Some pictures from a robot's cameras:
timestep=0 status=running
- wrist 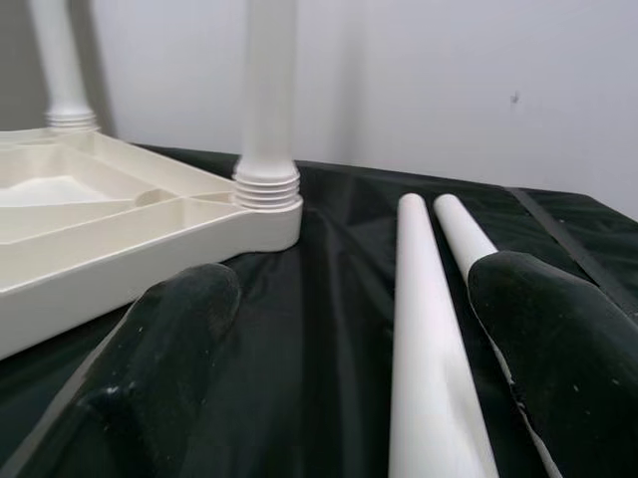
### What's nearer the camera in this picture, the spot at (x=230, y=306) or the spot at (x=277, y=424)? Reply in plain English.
It's the spot at (x=230, y=306).

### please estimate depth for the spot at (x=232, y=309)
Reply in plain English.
The camera is 0.095 meters from the spot at (x=232, y=309).

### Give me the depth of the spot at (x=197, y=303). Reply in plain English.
Somewhere near 0.077 meters.

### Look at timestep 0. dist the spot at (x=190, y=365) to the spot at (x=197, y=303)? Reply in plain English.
My estimate is 0.012 meters.

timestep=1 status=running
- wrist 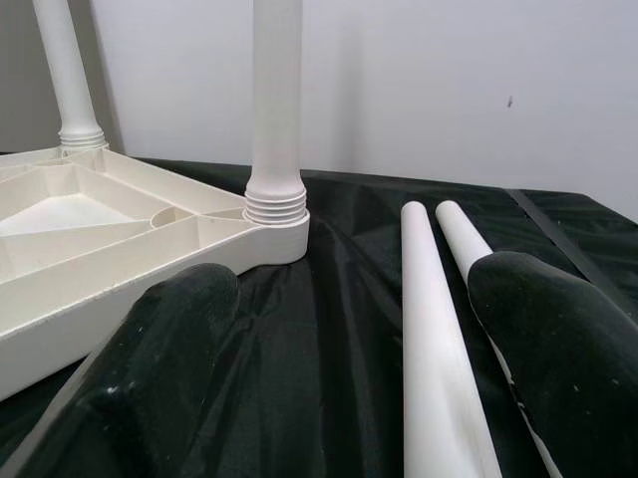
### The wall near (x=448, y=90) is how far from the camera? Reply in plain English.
Roughly 0.597 meters from the viewpoint.

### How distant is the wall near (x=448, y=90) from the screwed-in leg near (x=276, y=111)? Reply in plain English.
Around 0.384 meters.

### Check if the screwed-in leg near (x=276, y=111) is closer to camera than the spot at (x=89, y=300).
no

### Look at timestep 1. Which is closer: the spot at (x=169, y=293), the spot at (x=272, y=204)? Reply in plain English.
The spot at (x=169, y=293), by the look of it.

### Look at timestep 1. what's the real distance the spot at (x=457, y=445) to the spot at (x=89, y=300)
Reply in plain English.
Straight line: 0.195 meters.

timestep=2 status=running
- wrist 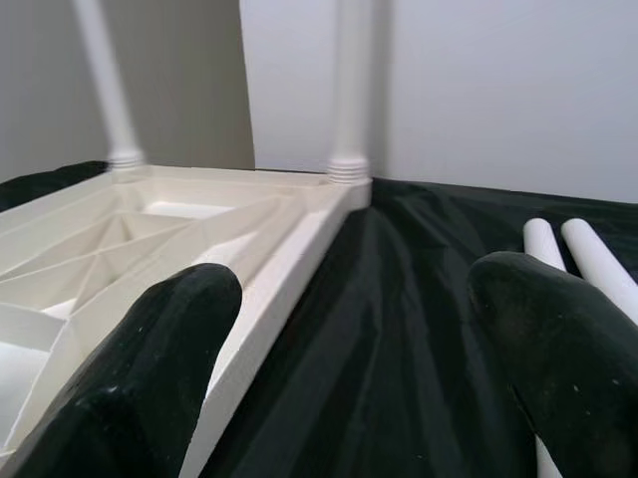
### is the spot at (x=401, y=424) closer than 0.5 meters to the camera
yes

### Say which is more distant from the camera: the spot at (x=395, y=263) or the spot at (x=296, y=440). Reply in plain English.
The spot at (x=395, y=263) is further away.

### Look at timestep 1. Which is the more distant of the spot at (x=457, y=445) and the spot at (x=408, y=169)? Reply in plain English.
I'd go with the spot at (x=408, y=169).

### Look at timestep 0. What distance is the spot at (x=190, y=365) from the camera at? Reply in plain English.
Looks like 0.071 meters.

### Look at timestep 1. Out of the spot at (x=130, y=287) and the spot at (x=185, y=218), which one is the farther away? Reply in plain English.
My answer is the spot at (x=185, y=218).

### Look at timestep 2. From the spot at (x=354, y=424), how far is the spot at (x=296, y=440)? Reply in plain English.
About 0.033 meters apart.

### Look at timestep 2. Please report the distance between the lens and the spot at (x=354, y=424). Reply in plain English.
It's about 0.220 meters away.

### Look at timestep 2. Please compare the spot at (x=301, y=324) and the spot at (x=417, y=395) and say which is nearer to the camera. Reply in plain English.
Looks like the spot at (x=417, y=395).

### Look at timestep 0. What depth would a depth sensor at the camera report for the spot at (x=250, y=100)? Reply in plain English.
About 0.303 meters.

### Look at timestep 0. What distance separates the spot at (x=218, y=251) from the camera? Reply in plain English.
It's about 0.298 meters away.

